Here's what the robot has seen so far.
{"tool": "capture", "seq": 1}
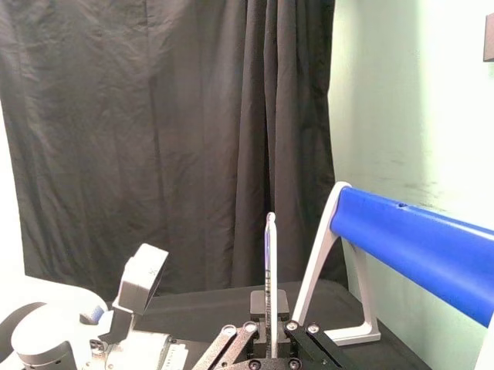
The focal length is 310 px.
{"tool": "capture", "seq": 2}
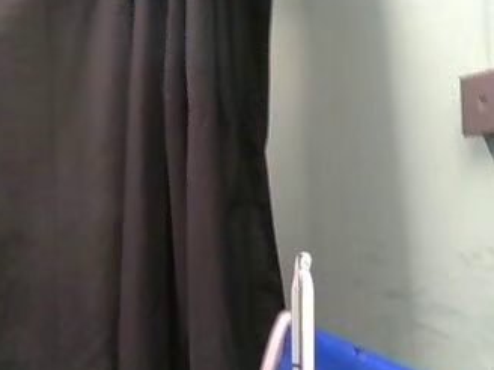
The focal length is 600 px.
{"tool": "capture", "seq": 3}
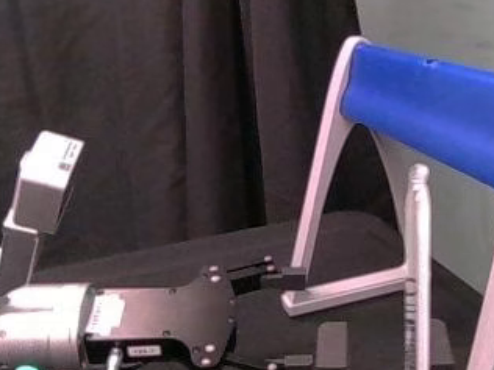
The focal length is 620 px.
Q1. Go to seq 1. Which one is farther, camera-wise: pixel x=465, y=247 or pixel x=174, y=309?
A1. Between pixel x=465, y=247 and pixel x=174, y=309, the more distant from the lens is pixel x=174, y=309.

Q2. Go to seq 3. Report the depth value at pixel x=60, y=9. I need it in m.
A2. Seen from the camera, pixel x=60, y=9 lies at a depth of 1.225 meters.

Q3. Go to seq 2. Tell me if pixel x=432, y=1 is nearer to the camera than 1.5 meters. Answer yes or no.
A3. Yes.

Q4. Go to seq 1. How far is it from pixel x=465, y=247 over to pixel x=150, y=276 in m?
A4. The estimated distance from pixel x=150, y=276 to pixel x=465, y=247 is 0.255 meters.

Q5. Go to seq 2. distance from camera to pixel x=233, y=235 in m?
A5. Relative to the camera, pixel x=233, y=235 sits at a depth of 1.098 meters.

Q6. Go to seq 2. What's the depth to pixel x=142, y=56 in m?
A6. The distance between the lens and pixel x=142, y=56 is 1.165 meters.

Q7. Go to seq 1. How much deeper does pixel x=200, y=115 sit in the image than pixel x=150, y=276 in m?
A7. Along the optical axis, pixel x=200, y=115 lies beyond pixel x=150, y=276 by 0.896 meters.

